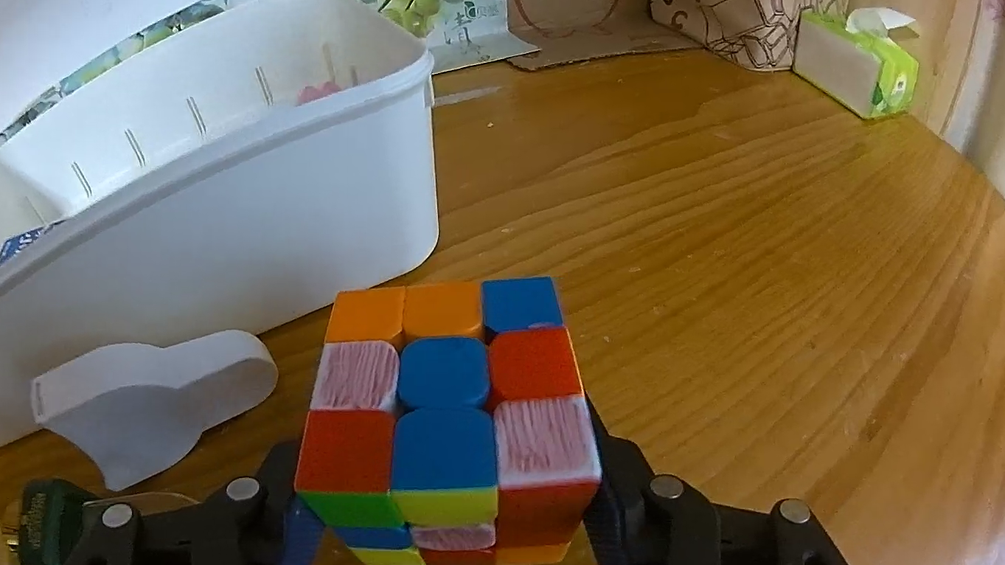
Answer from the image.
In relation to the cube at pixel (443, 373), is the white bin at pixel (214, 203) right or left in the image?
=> left
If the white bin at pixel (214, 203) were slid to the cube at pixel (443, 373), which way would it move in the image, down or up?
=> down
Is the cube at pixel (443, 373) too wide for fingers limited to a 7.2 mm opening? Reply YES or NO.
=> YES
